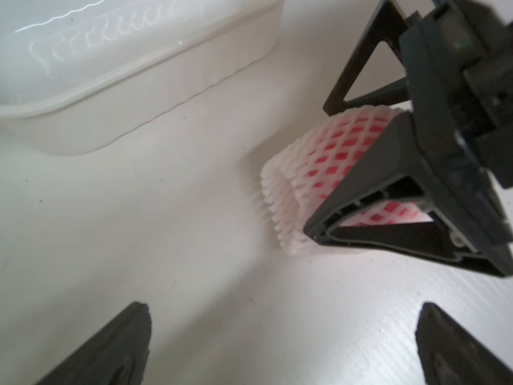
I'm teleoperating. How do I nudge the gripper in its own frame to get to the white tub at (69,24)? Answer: left by 0.190 m, then up by 0.080 m, then forward by 0.204 m
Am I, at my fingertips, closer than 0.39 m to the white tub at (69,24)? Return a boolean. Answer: true
